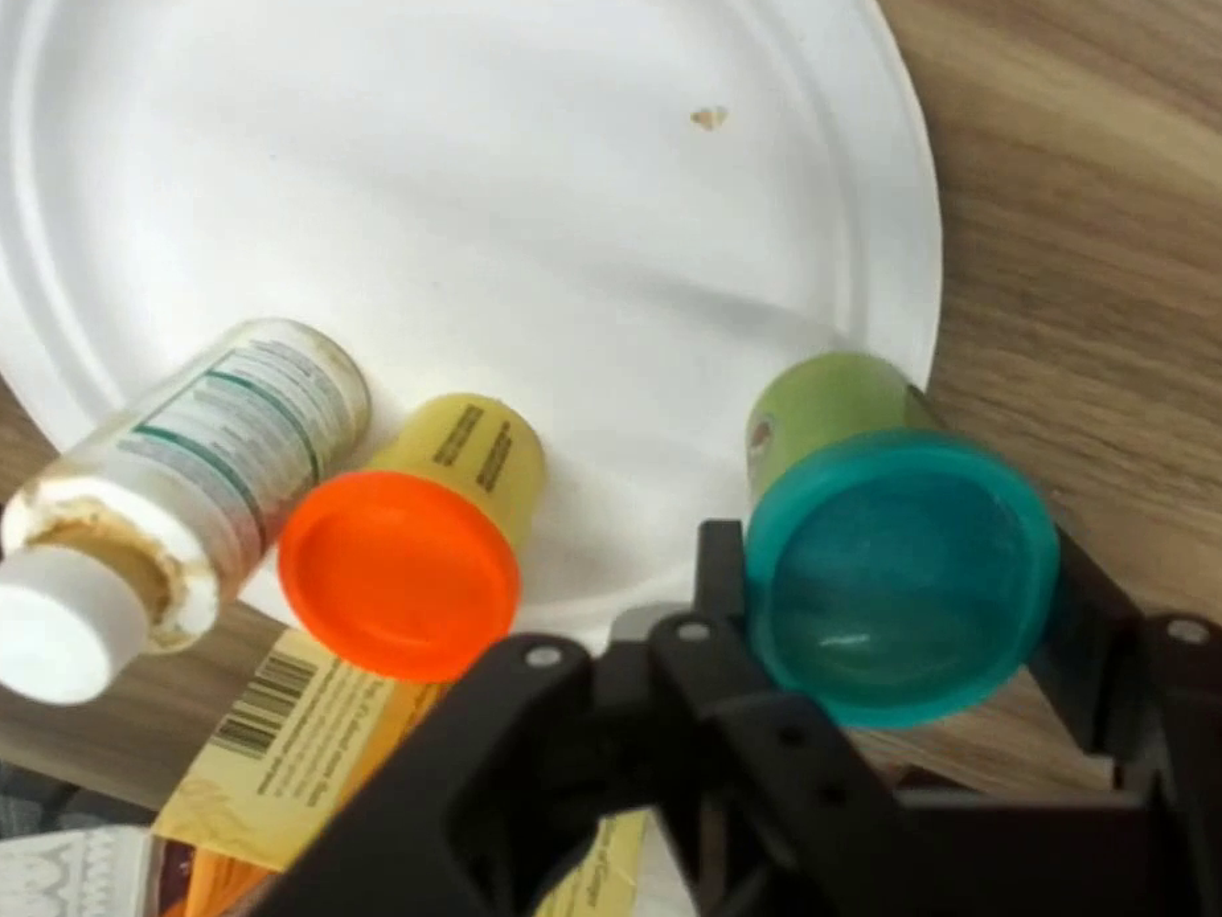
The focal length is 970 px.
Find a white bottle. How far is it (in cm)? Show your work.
Location: (139, 528)
Endpoints: (100, 428), (230, 600)
Apparent size = sqrt((230 - 100)^2 + (600 - 428)^2) = 216 px
Physical size: about 4.1 cm
Depth = focal length * physical size / apparent size = 970 * 4.1 / 216 = 18.4 cm
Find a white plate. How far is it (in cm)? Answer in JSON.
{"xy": [550, 174], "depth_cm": 20.9}
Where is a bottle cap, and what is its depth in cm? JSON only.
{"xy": [50, 617], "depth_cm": 15.7}
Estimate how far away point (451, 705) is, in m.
0.108
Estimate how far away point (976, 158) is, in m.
0.200
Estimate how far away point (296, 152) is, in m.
0.212
